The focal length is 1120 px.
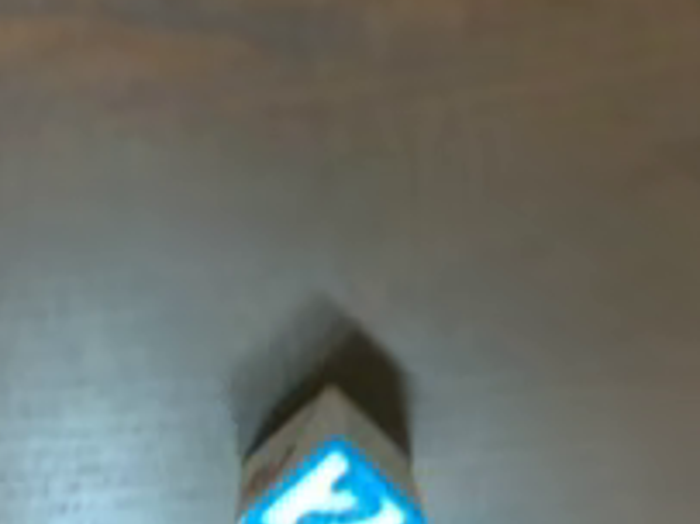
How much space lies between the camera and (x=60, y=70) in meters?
0.23

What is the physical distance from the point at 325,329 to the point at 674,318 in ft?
0.26

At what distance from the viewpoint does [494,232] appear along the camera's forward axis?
0.818 ft

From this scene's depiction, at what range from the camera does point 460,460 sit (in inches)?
10.30

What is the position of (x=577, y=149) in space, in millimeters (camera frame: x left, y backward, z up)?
(-48, -246, 24)

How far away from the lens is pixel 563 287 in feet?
0.83

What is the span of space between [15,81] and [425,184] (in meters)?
0.09

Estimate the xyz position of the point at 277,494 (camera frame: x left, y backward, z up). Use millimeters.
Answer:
(15, -228, -48)

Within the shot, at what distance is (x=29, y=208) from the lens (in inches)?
9.52

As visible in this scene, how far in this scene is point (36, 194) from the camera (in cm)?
24.1

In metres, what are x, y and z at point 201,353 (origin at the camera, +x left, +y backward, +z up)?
(0.034, -0.252, -0.021)

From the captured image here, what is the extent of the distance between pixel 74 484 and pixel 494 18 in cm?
14.1

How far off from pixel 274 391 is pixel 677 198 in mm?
98

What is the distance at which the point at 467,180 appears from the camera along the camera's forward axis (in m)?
0.25

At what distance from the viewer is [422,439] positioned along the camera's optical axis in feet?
0.85

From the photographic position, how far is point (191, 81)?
0.779 feet
